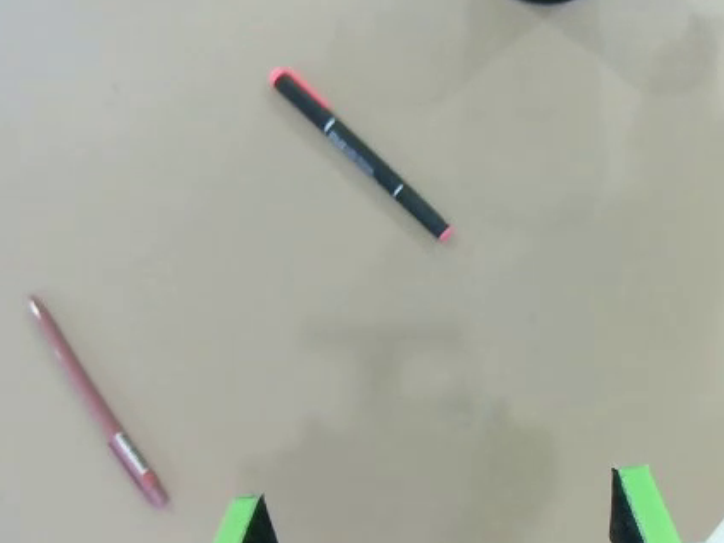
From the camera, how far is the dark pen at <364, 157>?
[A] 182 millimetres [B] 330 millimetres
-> [B] 330 millimetres
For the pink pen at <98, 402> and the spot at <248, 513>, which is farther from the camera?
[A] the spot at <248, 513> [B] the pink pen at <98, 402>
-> [B] the pink pen at <98, 402>
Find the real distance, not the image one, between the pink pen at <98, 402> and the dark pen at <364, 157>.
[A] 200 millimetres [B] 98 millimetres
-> [A] 200 millimetres
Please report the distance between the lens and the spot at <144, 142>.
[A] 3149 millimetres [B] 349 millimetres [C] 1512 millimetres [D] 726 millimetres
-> [B] 349 millimetres
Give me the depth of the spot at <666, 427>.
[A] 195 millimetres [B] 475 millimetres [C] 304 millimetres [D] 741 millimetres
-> [C] 304 millimetres
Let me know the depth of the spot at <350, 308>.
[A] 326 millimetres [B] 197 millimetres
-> [A] 326 millimetres
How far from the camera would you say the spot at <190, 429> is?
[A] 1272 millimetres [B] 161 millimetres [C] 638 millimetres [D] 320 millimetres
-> [D] 320 millimetres
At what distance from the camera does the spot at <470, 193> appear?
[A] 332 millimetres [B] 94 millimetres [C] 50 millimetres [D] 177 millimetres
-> [A] 332 millimetres
